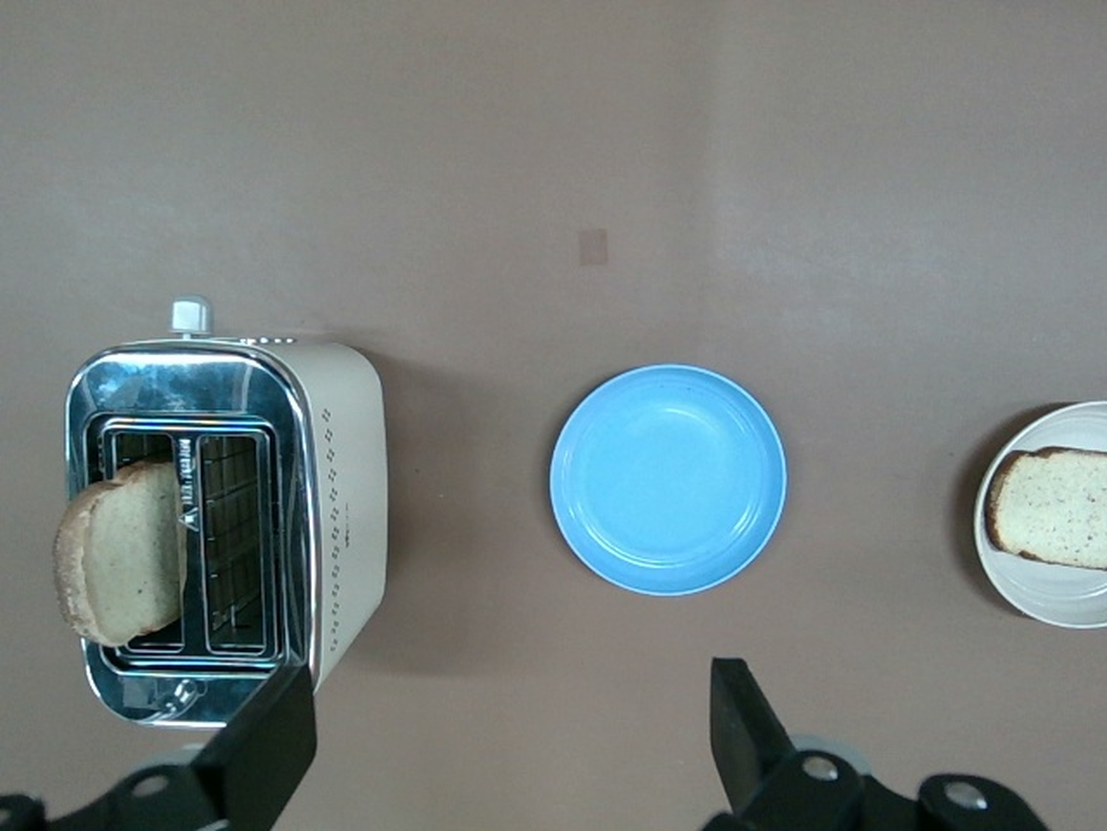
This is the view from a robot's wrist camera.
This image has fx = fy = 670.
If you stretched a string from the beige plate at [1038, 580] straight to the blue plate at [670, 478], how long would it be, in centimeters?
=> Roughly 33.7 centimeters
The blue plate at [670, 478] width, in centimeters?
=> Roughly 20.2 centimeters
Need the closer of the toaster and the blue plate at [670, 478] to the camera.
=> The toaster
